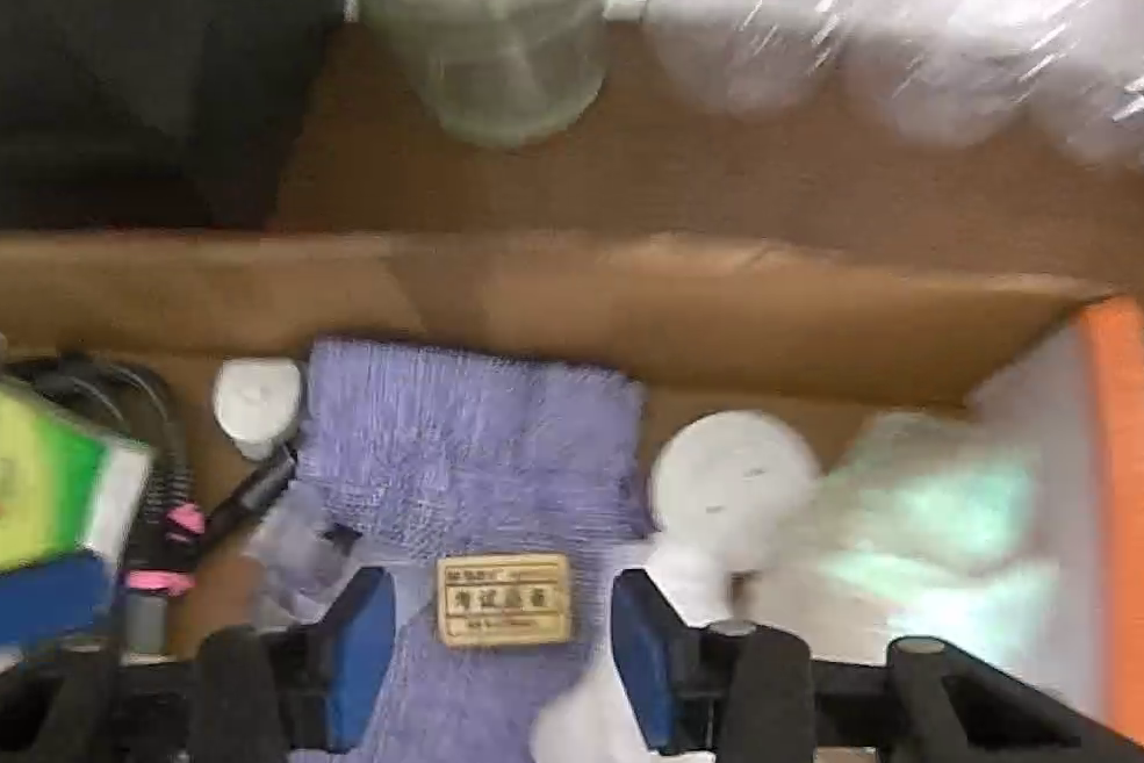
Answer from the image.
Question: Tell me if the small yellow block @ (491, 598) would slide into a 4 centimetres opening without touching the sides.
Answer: Yes

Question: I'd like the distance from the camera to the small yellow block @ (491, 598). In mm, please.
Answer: Roughly 206 millimetres.

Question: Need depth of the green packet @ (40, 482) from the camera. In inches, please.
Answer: I'd estimate 8.3 inches.

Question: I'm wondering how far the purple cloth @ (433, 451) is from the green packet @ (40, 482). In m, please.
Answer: 0.109 metres

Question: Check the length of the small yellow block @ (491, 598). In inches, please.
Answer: close to 1.3 inches

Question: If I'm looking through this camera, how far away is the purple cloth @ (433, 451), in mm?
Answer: Around 218 millimetres.

